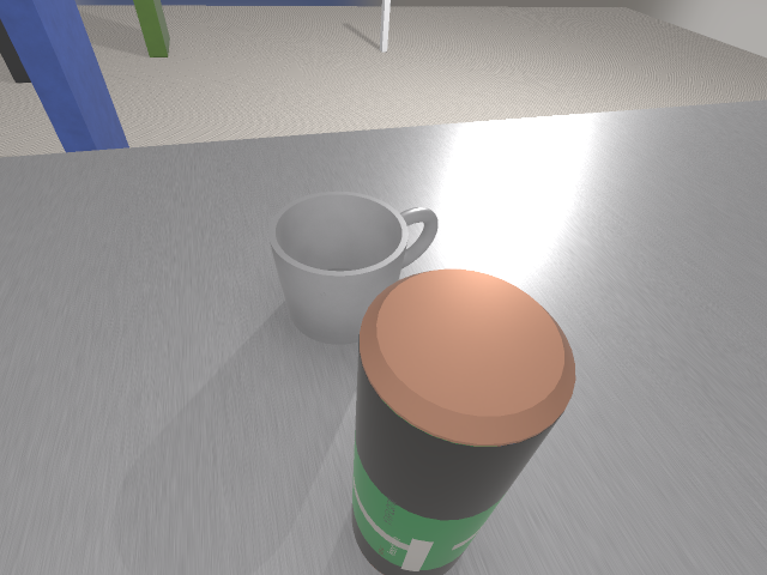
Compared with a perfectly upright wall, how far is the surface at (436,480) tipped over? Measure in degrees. 0
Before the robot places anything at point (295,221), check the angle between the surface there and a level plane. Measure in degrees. 86
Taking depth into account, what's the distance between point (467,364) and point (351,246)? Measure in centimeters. 20.8
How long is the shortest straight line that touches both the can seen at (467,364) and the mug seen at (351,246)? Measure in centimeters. 7.2
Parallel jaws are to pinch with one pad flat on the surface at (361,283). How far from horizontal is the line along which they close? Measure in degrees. 4
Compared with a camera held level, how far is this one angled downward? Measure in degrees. 44
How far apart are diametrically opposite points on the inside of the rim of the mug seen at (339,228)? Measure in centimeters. 7.2
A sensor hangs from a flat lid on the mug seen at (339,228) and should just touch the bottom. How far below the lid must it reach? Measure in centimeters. 5.8
